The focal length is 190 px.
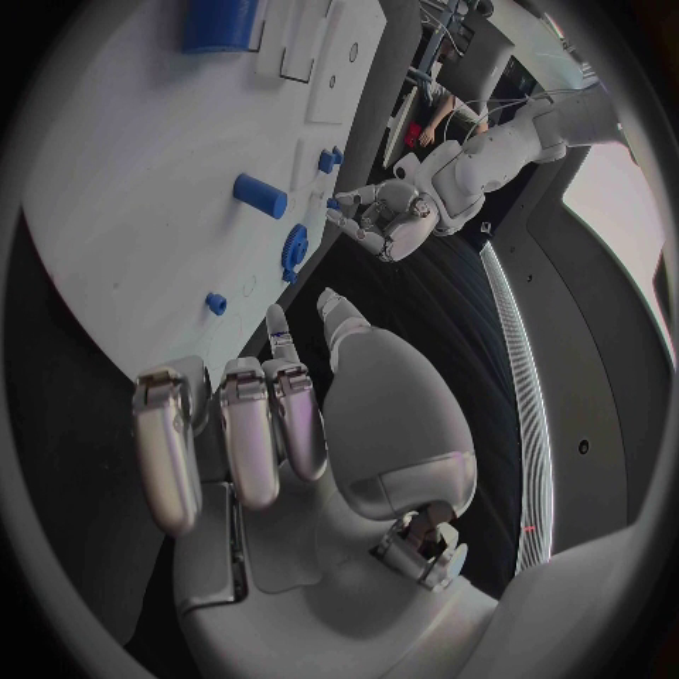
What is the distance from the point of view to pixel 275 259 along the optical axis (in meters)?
0.249

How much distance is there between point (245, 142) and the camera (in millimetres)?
97

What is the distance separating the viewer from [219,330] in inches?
7.15

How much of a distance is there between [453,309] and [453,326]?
15.0 cm

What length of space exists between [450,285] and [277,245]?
1537 mm

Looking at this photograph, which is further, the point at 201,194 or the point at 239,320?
the point at 239,320

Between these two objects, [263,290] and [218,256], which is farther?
[263,290]

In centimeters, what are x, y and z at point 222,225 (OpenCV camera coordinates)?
(-8.1, -6.6, 11.6)

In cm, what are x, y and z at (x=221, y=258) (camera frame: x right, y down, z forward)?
(-8.9, -5.2, 13.2)

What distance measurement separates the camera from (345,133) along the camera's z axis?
24.6cm

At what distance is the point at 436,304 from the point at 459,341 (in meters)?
0.249

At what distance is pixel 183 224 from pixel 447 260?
1.946 meters

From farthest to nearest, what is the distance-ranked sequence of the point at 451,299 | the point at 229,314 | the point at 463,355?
the point at 451,299
the point at 463,355
the point at 229,314

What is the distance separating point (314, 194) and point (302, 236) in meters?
0.060

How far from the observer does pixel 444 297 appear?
4.105 feet

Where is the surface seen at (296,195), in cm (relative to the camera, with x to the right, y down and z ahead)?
(-4.8, -14.6, 21.6)

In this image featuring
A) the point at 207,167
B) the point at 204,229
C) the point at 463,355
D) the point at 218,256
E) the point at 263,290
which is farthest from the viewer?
the point at 463,355

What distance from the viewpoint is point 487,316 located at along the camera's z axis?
1.347m

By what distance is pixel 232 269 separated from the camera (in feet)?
0.511

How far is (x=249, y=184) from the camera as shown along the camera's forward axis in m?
0.107

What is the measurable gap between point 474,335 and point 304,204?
1.392 m

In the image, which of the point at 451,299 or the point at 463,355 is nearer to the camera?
the point at 463,355

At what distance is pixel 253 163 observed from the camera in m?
0.115
